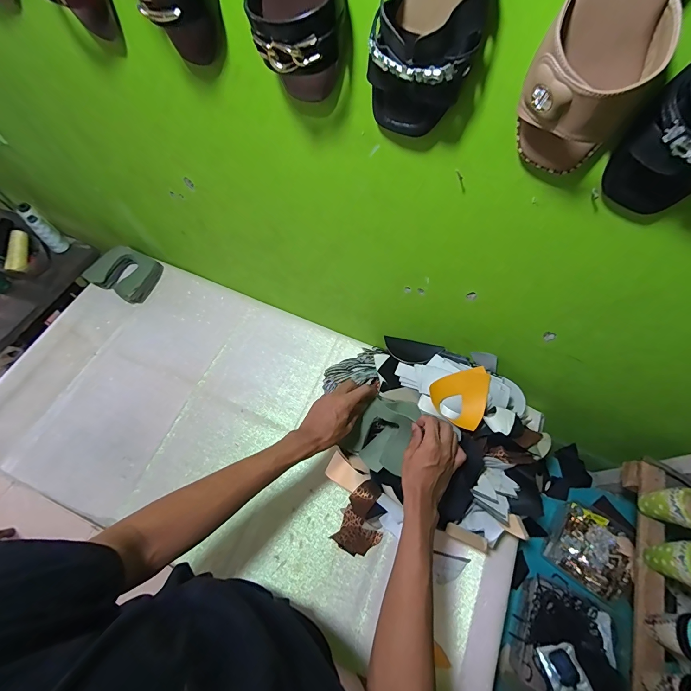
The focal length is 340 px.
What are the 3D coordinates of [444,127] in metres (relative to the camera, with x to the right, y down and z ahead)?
(0.108, -0.238, 0.375)

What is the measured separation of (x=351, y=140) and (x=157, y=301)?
2.370 feet

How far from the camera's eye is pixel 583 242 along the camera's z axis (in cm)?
42.5

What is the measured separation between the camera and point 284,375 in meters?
0.84

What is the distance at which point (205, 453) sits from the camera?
2.476 ft

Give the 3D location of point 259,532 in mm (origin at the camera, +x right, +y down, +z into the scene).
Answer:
(-172, 376, 692)

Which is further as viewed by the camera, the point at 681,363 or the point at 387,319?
the point at 387,319

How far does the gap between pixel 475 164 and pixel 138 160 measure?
2.094 feet

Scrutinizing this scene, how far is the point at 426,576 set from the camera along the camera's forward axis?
1.442ft

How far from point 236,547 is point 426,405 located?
466mm

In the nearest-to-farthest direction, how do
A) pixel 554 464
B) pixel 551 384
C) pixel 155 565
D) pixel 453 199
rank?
1. pixel 155 565
2. pixel 453 199
3. pixel 551 384
4. pixel 554 464

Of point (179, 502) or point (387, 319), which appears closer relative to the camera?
point (179, 502)

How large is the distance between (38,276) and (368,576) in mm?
1101

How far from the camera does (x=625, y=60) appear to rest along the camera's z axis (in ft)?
0.85

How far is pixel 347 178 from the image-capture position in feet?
1.61

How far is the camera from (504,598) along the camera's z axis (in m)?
0.64

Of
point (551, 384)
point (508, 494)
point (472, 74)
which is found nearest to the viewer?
point (472, 74)

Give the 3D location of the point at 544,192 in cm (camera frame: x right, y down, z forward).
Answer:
(22.7, -17.4, 39.1)

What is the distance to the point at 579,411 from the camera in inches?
29.95

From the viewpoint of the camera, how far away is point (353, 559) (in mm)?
672

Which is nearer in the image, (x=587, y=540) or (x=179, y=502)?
(x=179, y=502)

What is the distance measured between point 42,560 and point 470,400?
60.6cm

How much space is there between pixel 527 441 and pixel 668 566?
0.836 ft
